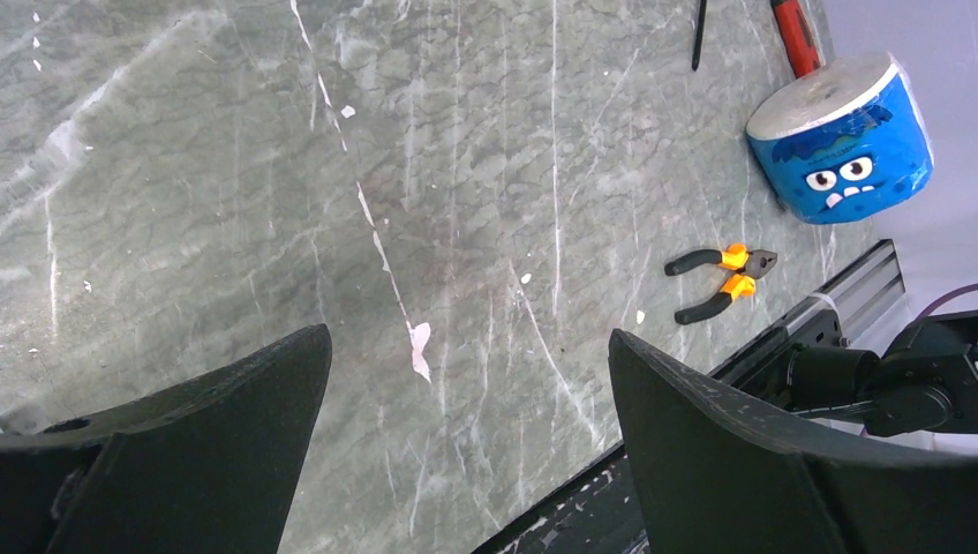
fingertips to the blue monster-print roll: 390 millimeters
